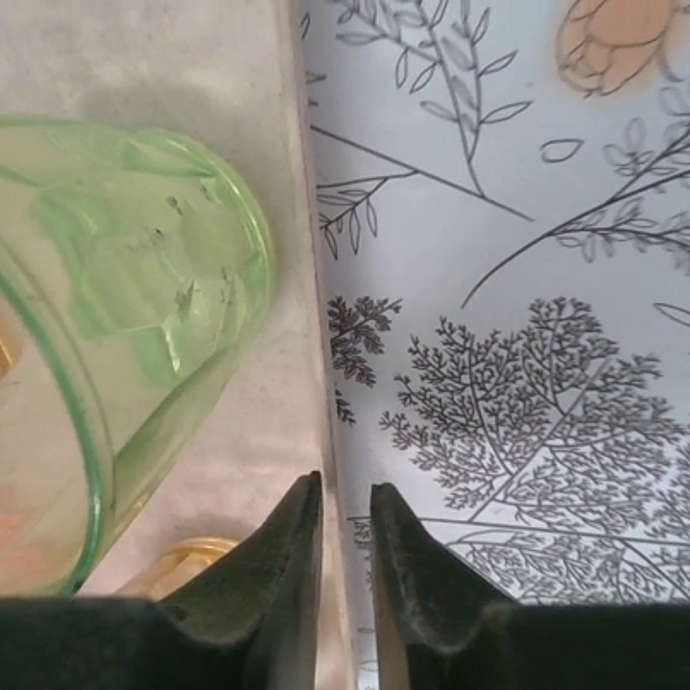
In this picture, how far from the camera is the light green tumbler located at (36, 291)? A rough figure will do. Don't use digits. Eight centimetres.
I need to line up with the light green tumbler located at (36, 291). How far sideways? A rough figure will do. Don't use digits. Left by four centimetres.
